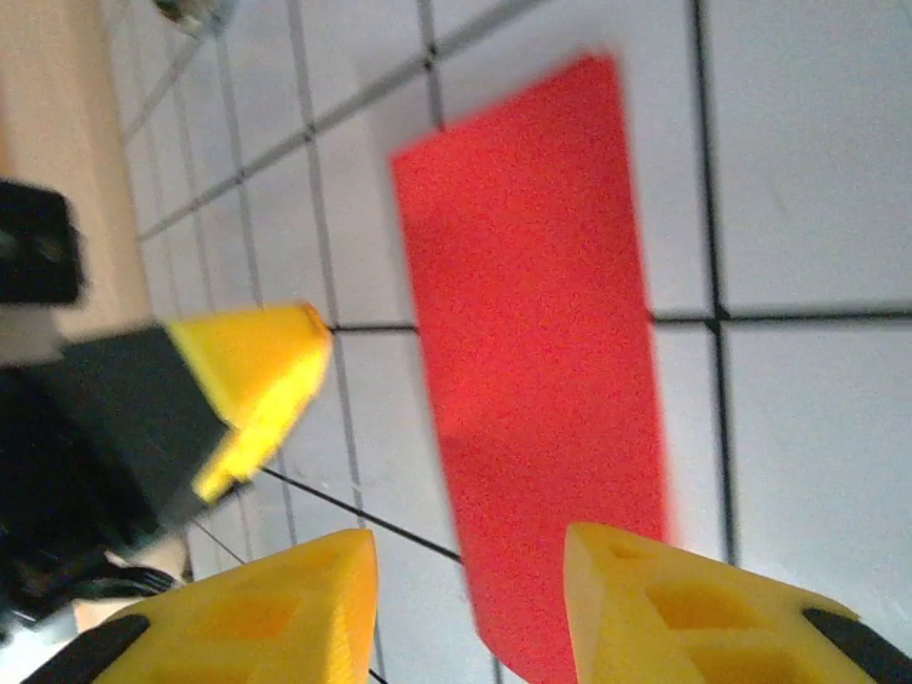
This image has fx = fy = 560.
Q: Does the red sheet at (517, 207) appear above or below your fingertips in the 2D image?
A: Above
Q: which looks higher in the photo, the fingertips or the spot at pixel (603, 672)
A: The fingertips
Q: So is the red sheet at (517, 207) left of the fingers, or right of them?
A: Right
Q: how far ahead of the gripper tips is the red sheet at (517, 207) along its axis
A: Roughly 12.0 centimetres
